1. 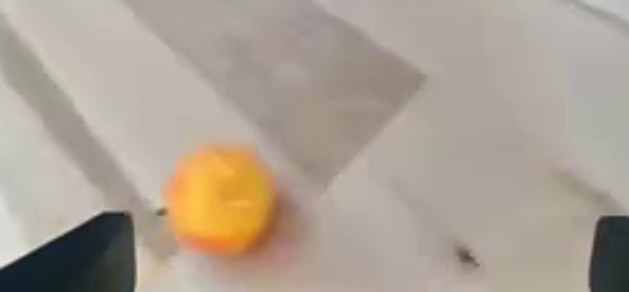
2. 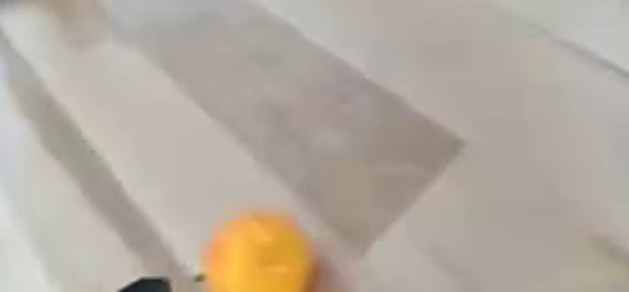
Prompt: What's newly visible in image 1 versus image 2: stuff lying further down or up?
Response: Down.

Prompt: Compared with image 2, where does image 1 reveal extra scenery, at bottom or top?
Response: Bottom.

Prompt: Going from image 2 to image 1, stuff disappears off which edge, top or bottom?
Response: Top.

